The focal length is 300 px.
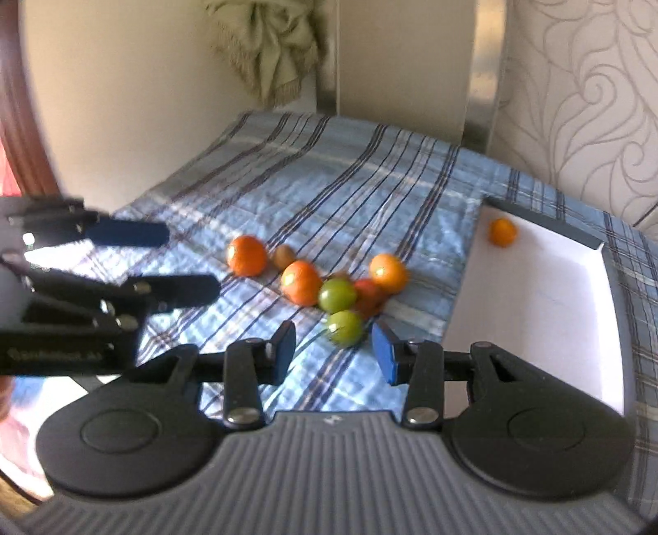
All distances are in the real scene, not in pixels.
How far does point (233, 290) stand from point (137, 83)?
483 mm

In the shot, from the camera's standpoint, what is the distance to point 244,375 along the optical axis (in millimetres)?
71

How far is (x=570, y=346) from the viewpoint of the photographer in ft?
0.683

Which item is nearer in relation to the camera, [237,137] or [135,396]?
[135,396]

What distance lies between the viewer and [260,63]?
0.527m

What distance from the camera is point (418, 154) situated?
0.461 metres

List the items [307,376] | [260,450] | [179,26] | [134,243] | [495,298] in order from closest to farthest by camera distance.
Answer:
[260,450], [134,243], [307,376], [495,298], [179,26]

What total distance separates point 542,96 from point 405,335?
0.538 m

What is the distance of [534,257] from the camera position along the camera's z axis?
0.979 ft

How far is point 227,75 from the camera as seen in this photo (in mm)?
563

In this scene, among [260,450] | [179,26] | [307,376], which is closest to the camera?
[260,450]

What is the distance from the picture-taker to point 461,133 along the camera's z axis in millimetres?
530

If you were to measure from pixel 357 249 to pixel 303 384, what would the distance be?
15.7 cm

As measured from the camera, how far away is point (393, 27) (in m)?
0.468

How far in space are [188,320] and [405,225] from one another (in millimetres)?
249

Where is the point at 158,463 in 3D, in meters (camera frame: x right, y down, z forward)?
(-0.031, 0.037, 0.038)

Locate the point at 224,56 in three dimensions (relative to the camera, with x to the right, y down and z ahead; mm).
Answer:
(-217, -391, 489)

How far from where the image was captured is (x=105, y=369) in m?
0.076

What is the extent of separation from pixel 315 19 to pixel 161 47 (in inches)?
13.02

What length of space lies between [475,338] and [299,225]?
0.731 ft

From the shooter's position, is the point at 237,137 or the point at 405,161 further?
the point at 237,137

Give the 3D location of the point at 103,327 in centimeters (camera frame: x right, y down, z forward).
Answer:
(-7.7, 2.5, 7.8)

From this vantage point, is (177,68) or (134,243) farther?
(177,68)
